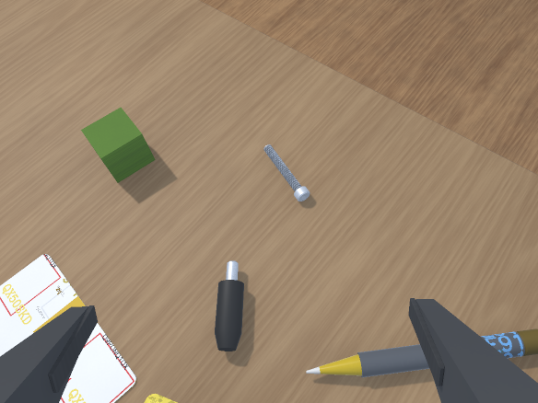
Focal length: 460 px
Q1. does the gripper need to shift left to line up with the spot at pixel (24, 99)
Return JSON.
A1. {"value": true}

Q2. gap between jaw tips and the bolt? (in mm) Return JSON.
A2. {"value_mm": 124}

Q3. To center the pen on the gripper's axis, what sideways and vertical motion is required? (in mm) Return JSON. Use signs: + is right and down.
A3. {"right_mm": 65, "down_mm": 57}

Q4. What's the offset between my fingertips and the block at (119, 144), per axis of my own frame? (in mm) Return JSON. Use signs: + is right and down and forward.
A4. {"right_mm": -77, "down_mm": -10, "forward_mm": 123}

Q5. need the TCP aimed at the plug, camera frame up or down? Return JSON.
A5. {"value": "down"}

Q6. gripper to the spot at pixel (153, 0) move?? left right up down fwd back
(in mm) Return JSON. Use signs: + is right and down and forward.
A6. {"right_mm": -87, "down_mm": -79, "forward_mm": 260}

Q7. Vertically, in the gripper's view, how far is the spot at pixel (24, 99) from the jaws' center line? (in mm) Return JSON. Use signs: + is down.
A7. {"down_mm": -20}

